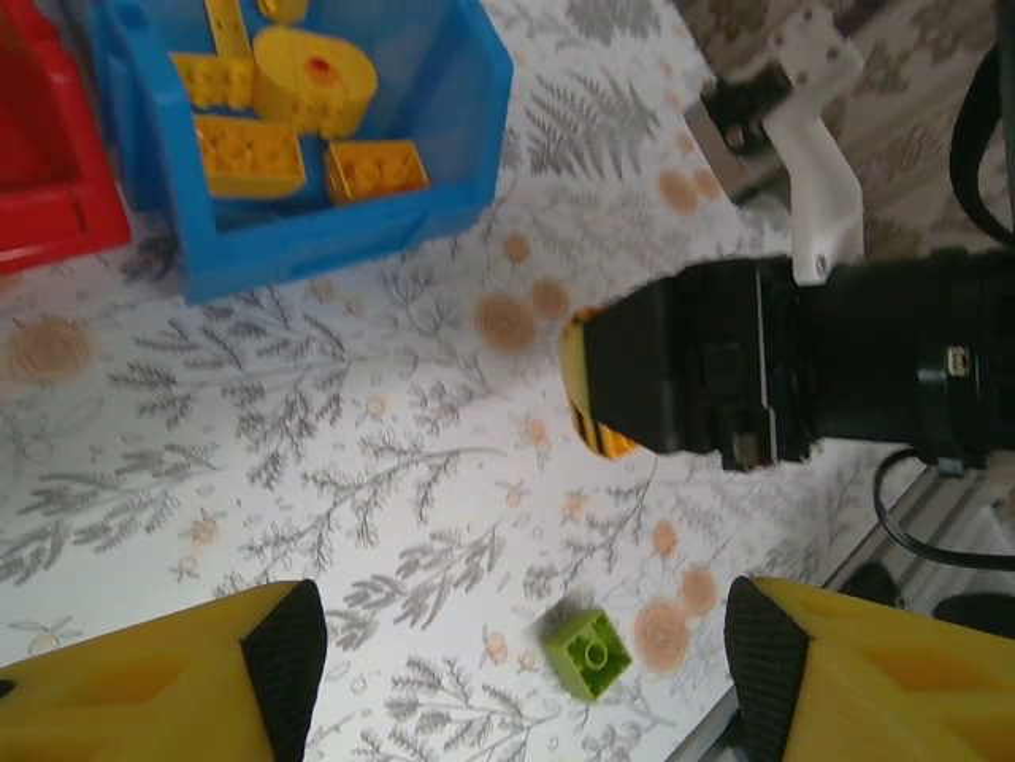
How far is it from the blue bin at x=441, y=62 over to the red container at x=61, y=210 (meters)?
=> approx 0.176 m
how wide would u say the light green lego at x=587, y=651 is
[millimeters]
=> Approximately 36 mm.
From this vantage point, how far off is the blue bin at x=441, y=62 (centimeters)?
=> It's about 29.7 cm away.
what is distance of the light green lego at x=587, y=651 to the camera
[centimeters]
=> Maybe 30.7 cm.
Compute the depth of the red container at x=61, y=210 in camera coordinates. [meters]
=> I'd say 0.234 m.
